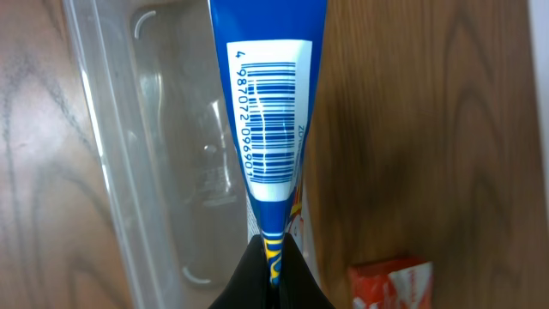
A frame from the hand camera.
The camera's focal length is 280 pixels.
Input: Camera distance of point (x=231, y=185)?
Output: Around 298 mm.
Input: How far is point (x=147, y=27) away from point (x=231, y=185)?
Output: Around 177 mm.
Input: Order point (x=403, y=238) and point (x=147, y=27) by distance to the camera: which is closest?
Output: Point (x=147, y=27).
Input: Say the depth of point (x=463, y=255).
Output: Around 366 mm.
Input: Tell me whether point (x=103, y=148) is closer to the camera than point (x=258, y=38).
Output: No.
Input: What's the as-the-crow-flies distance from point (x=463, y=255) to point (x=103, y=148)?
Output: Around 452 mm.
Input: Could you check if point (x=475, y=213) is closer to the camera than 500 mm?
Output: Yes.
